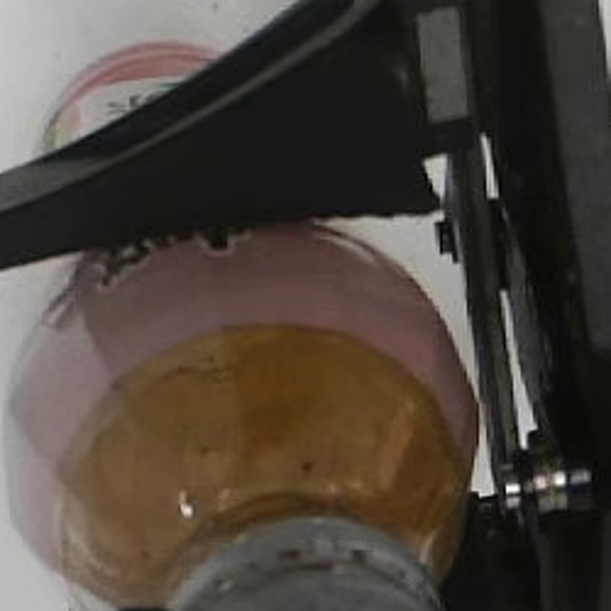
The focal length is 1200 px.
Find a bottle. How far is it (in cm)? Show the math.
Position in the image: (245, 404)
Endpoints: (40, 557), (450, 557)
Apparent span = 450 - 40 = 410 px
True span ≈ 4.9 cm
Depth = focal length × true span / apparent span = 1200 × 4.9 / 410 = 14.3 cm
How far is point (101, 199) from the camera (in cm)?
14.8
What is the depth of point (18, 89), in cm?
28.1
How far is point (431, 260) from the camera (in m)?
0.313
